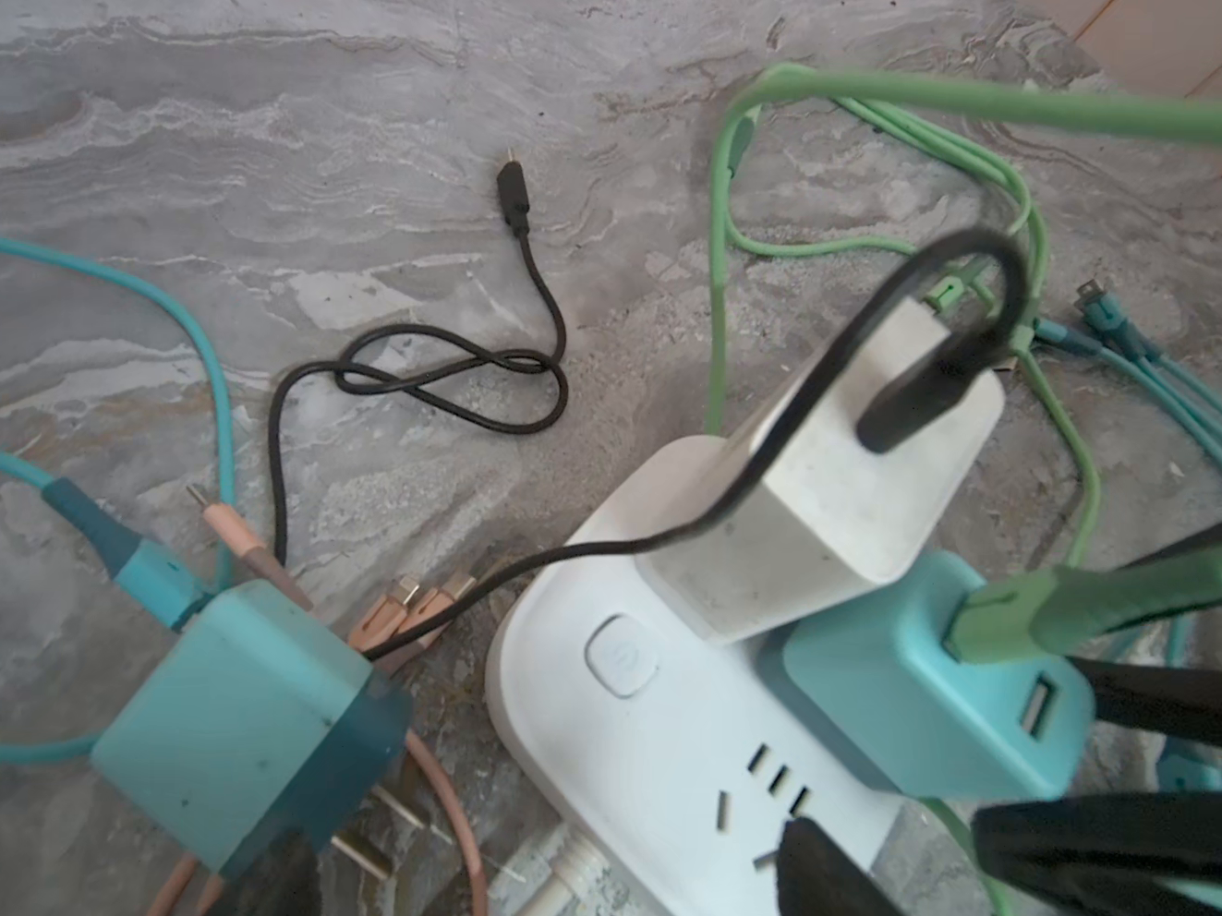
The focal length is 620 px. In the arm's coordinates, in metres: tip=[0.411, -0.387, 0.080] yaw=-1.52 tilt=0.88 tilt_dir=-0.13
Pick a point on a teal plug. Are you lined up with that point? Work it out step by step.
Teal plug: pixel (936, 726)
Where the gripper would land if lowered straight down: (488, 826)
Gap right in the image ≈ 0.071 m
Gap up in the image ≈ 0.017 m
Image right, in the arm's axes = (cos(yaw), sin(yaw)) = (cos(-1.52), sin(-1.52)) = (0.051, -0.999)
Image up, in the arm's axes = (-sin(yaw), cos(yaw)) = (0.999, 0.051)
Move = gap right * image right + gap up * image up = 0.071 * (0.051, -0.999) + 0.017 * (0.999, 0.051) = (0.021, -0.070) m
Goal = tip + move = (0.411, -0.387) + (0.021, -0.070) = (0.432, -0.457) m
Length of the move = sqrt(0.021^2 + (-0.070)^2) = 0.073 m
Lined up (within 0.02 m)? 0.073 >= 0.02, so no
